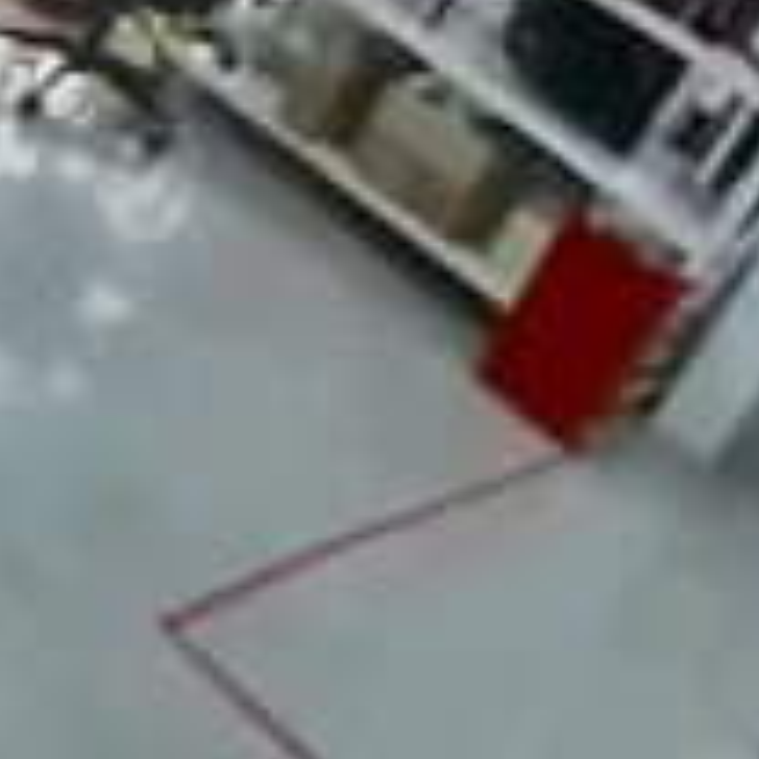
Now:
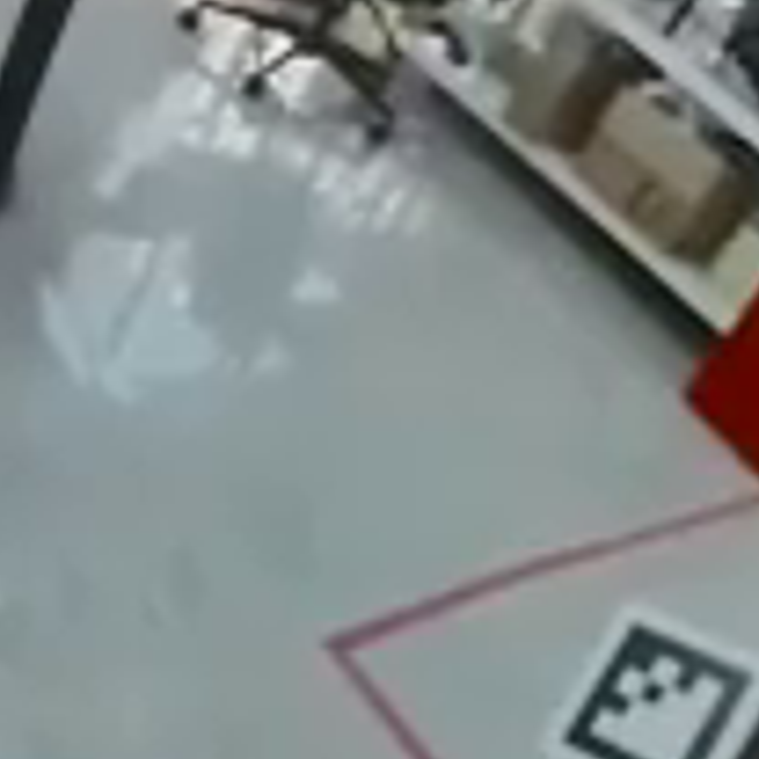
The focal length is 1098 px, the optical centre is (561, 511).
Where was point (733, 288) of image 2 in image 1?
[511, 266]
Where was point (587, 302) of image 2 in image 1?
[373, 290]
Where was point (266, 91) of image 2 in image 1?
[40, 108]
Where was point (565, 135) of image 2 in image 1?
[338, 130]
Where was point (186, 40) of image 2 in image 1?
out of view
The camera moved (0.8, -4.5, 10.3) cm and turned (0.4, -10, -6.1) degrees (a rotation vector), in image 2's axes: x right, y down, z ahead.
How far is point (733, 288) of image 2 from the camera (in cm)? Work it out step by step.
Same point in image 1: (511, 266)
Lens distortion: small
Corrected for the turn = (511, 266) rotated by (-0.4, 10, 6.1) degrees = (729, 278)
Shift in y = 278 − 288 = -10 px
Pixels from centre = 278 − 511 = -233 px
Depth = (focal length × move down − pixels from centre × move ahead) / shift = (1098 × (-4.5) − (-233) × 10.3) / (-10) = (-4941 − (-2399.9)) / (-10) = -2541.1 / (-10) = 254.1 cm
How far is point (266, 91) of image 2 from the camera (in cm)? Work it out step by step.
Same point in image 1: (40, 108)
Lens distortion: too large to triangulate
Estimated depth ≈ 240.9 cm
